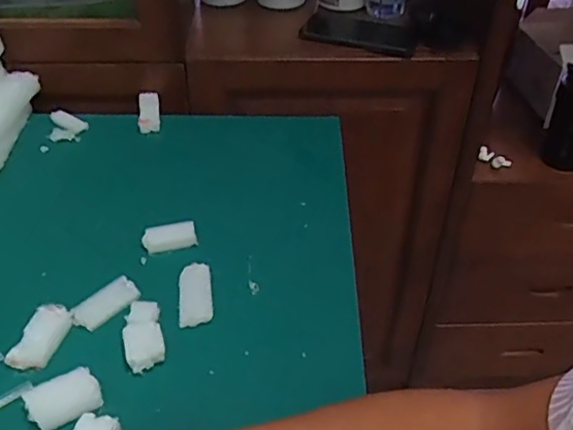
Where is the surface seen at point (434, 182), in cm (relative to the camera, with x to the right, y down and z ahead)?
(23.1, -5.1, 94.4)

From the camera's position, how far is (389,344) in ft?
3.862

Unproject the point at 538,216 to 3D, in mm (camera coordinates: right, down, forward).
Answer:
(413, 3, 986)

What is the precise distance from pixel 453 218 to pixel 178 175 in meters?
0.517

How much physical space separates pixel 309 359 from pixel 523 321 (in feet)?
2.501

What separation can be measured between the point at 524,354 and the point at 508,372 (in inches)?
2.68

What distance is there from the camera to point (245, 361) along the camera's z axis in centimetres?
49.5

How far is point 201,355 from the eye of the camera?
49.5 cm

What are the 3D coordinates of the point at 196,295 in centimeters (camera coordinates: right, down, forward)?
(-8.0, 7.1, 53.8)

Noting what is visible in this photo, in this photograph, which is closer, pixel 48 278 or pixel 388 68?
pixel 48 278

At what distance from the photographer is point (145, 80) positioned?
787mm

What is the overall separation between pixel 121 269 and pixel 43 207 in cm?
14.0

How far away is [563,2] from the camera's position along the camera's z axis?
132.7 cm

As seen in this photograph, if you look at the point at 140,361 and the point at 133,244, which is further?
the point at 133,244

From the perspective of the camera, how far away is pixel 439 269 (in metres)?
1.068

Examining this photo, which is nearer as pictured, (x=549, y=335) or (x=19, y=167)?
(x=19, y=167)

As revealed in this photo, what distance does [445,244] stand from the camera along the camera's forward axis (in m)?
1.031

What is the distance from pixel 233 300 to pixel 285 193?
0.519ft

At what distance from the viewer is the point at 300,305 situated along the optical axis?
1.781 feet

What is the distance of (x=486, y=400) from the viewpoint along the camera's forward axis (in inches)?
15.23

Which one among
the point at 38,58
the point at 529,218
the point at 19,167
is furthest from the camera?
the point at 529,218

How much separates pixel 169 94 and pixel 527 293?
72.1cm

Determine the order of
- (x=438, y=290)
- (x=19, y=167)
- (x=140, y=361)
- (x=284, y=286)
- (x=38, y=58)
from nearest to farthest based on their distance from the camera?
1. (x=140, y=361)
2. (x=284, y=286)
3. (x=19, y=167)
4. (x=38, y=58)
5. (x=438, y=290)
